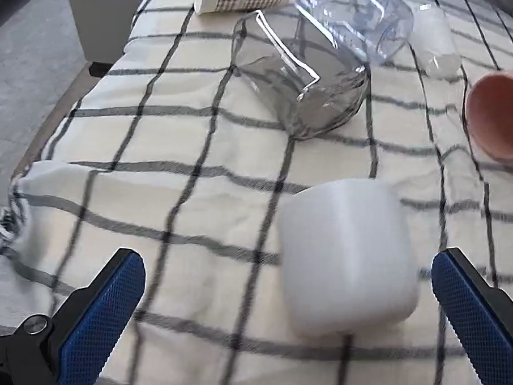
Left/right direction to push the pink cup at (511, 109) to the white cup at (350, 270): left.
Compared with the pink cup at (511, 109), the white cup at (350, 270) is, in distance from the camera, closer.
Sliding the pink cup at (511, 109) over to the white cup at (350, 270) would move it in the image in this vertical direction: down.
